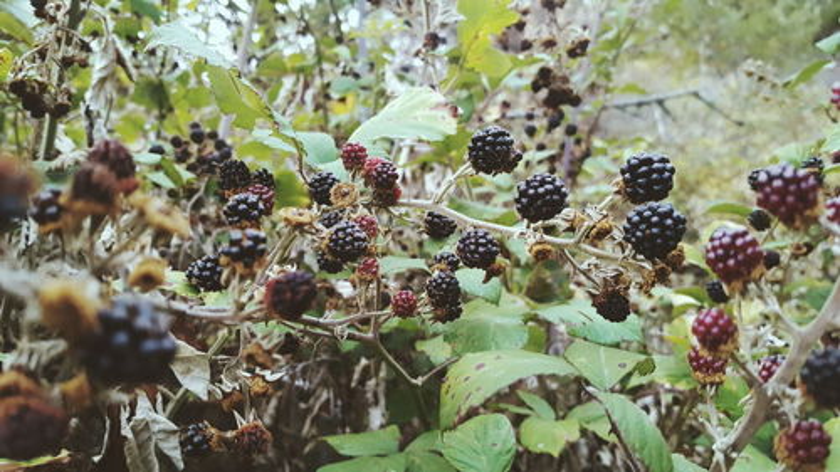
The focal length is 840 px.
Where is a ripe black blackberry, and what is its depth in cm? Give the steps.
Position in the image: (130, 343)
Edge pixels: (88, 370), (165, 321)
Size in the image = √((165 - 88)² + (370 - 321)²) = 91 px
Physical size ≈ 1.6 cm
Distance from the camera = focal length · physical size / size in the image = 840 · 1.6 / 91 = 14.8 cm
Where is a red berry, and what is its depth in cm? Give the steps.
Position in the image: (788, 194)
Edge pixels: (758, 173), (812, 210)
Size in the image = √((812 - 758)² + (210 - 173)²) = 65 px
Physical size ≈ 1.4 cm
Distance from the camera = focal length · physical size / size in the image = 840 · 1.4 / 65 = 18.1 cm
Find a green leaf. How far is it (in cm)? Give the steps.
Position in the image: (491, 378)
Edge pixels: (441, 397), (560, 358)
Size in the image = √((560 - 441)² + (397 - 358)²) = 125 px
Physical size ≈ 3.8 cm
Distance from the camera = focal length · physical size / size in the image = 840 · 3.8 / 125 = 25.5 cm
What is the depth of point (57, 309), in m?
0.147
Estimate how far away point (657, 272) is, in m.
0.239
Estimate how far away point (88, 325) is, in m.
0.149
